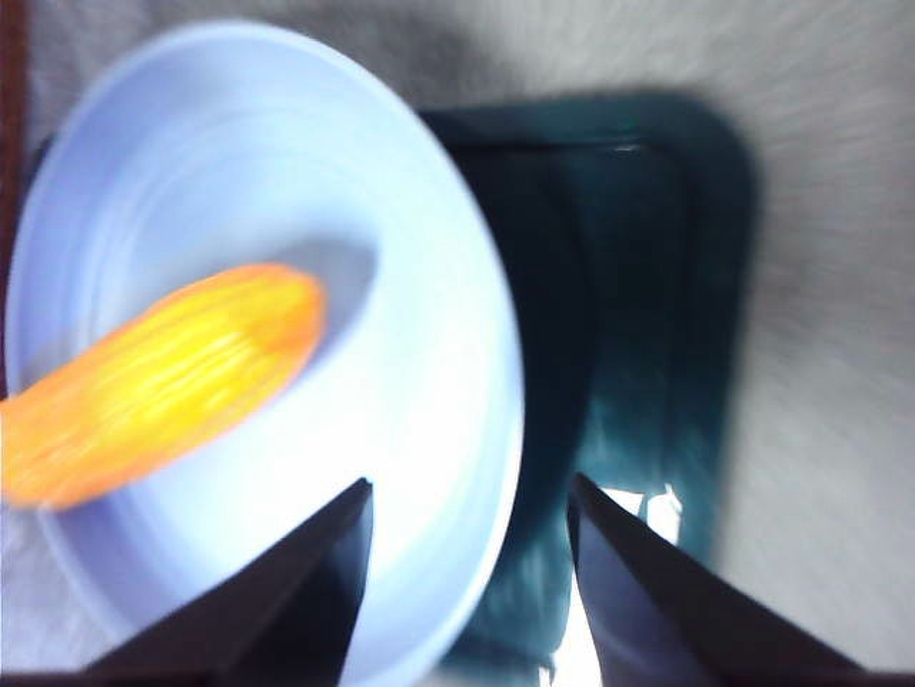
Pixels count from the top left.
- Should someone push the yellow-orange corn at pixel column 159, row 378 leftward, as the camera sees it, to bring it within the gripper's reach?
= no
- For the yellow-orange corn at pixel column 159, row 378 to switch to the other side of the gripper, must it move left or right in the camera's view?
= right
